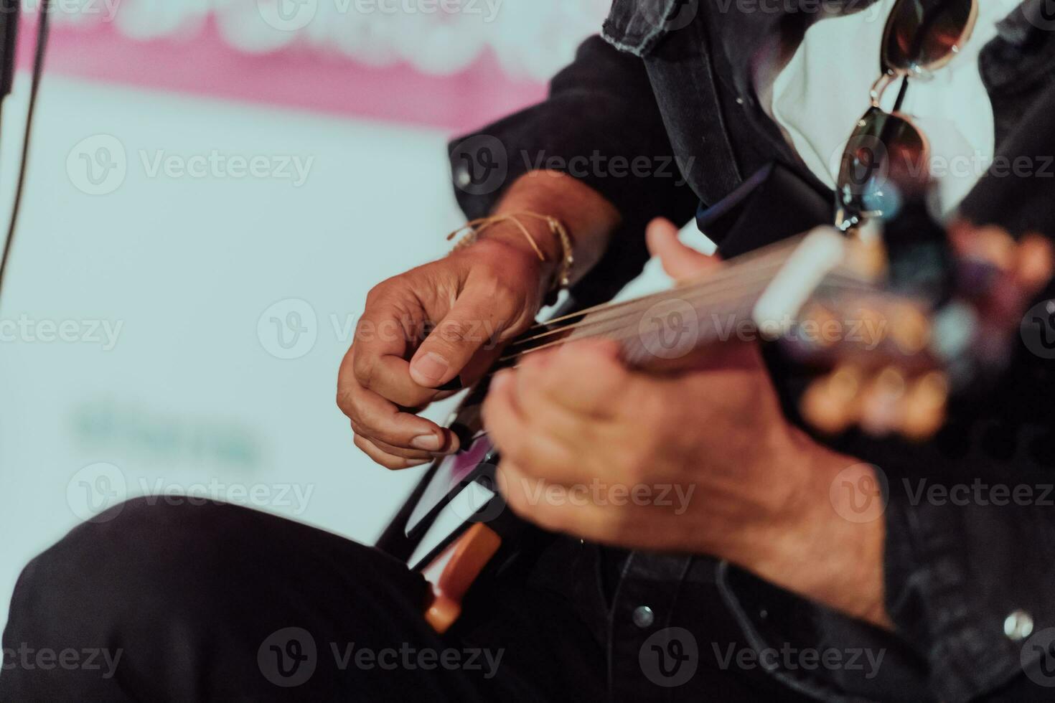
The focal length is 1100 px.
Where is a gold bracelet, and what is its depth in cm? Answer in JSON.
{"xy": [514, 217], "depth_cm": 71.5}
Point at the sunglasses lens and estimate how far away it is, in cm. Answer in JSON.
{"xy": [881, 164], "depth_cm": 54.2}
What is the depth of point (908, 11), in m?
0.555
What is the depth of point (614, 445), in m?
0.435
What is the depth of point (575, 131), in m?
0.765
